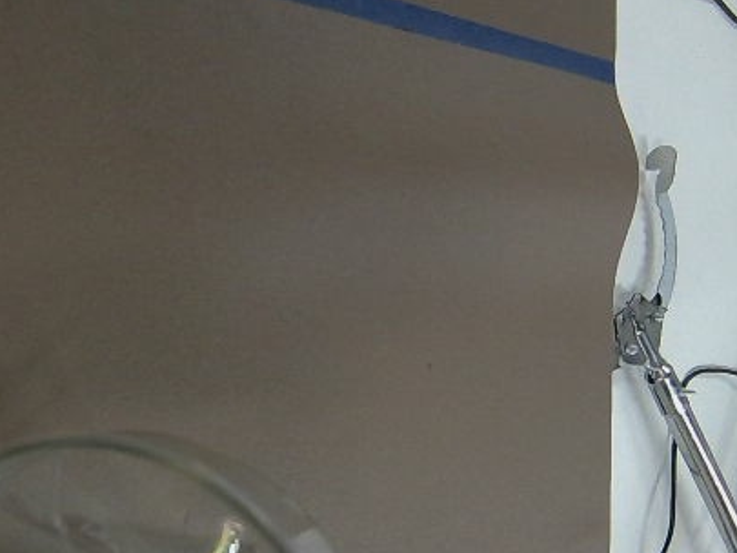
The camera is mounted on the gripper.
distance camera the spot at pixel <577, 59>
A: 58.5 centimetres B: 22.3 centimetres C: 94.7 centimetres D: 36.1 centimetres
D
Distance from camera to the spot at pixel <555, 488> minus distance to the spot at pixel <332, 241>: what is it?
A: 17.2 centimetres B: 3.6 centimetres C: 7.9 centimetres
C
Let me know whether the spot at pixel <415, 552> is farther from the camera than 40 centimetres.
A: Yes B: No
B
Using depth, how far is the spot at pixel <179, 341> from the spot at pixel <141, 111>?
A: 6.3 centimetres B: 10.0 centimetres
A
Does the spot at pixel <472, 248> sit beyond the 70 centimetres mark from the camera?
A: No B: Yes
A
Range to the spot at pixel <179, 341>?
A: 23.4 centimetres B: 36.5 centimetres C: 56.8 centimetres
A
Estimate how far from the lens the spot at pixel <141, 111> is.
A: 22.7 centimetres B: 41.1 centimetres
A
